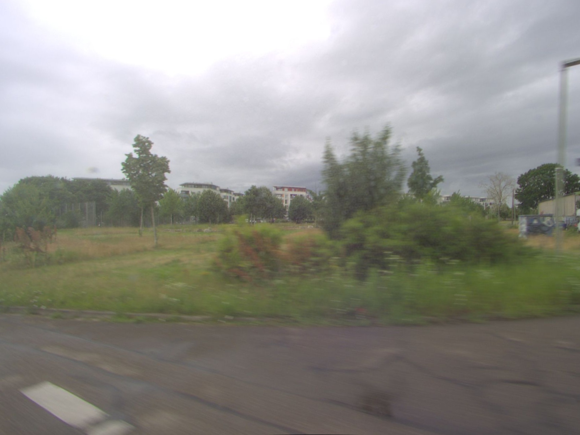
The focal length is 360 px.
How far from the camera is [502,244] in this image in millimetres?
7653

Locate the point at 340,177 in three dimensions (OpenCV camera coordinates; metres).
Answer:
(1.37, -1.04, 9.54)

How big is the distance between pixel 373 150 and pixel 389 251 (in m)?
3.56

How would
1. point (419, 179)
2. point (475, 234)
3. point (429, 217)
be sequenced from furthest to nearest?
point (419, 179) > point (429, 217) > point (475, 234)

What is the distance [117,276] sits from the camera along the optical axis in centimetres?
892

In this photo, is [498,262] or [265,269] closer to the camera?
[265,269]

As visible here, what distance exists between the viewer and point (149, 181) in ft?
62.1

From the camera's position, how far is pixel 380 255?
7.67 metres

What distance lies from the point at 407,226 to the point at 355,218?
1279 mm

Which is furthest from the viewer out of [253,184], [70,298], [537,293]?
[253,184]

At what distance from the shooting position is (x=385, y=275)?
753cm

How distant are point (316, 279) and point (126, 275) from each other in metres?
5.00

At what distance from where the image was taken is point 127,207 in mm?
81337

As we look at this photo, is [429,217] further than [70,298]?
Yes

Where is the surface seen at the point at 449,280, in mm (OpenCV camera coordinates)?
(2894, 1097, 6245)

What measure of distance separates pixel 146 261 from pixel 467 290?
9769 mm

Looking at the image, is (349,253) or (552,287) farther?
(349,253)

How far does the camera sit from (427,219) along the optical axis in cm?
810

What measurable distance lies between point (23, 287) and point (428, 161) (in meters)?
26.7

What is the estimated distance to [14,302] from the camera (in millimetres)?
6711

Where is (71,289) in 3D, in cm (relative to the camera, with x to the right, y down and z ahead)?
(-436, 139, 742)

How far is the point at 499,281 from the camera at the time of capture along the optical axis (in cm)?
649

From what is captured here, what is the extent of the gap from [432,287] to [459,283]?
0.60 meters
